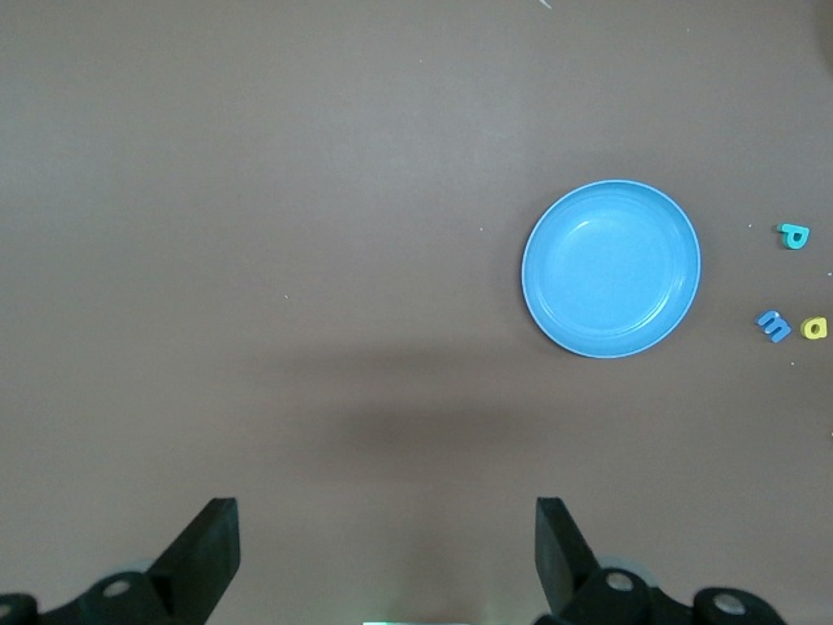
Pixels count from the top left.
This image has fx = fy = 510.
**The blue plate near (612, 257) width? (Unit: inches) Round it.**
8 inches

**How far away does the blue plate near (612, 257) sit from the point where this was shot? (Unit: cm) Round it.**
57 centimeters

